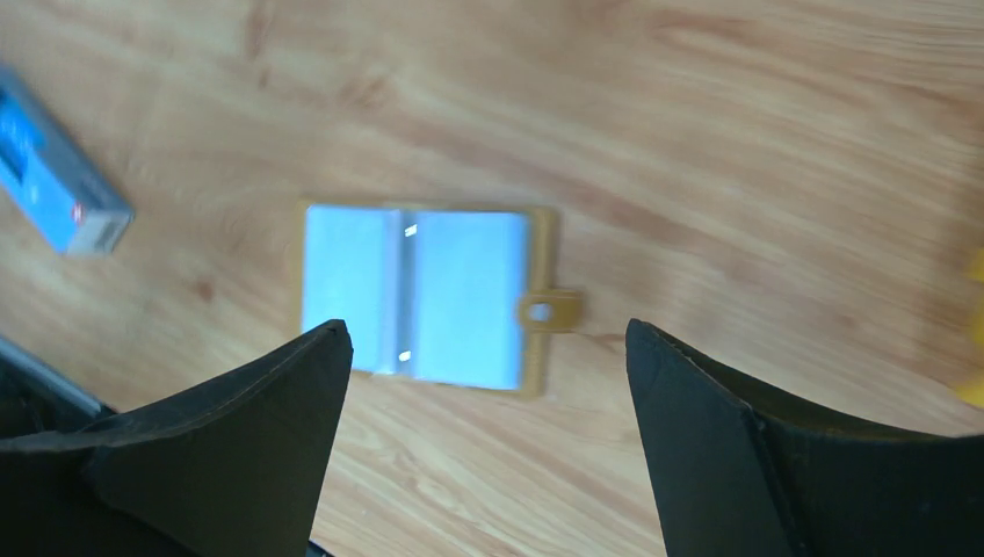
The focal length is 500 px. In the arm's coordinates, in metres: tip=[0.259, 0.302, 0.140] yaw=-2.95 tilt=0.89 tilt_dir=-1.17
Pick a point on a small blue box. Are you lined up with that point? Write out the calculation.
Small blue box: at (59, 190)
Where the gripper would land if lowered straight down: (535, 305)
Offset right in the picture ≈ -0.300 m
Offset up in the picture ≈ 0.071 m
Picture right, in the arm's axes = (cos(yaw), sin(yaw)) = (cos(-2.95), sin(-2.95)) = (-0.982, -0.190)
Picture up, in the arm's axes = (-sin(yaw), cos(yaw)) = (0.190, -0.982)
Move = offset right × picture right + offset up × picture up = -0.300 × (-0.982, -0.190) + 0.071 × (0.190, -0.982) = (0.308, -0.013) m
Goal = tip + move = (0.259, 0.302) + (0.308, -0.013) = (0.567, 0.289) m
Length of the move = √(0.308² + (-0.013)²) = 0.308 m
Lined up (within 0.02 m)? 0.308 ≥ 0.02, so no
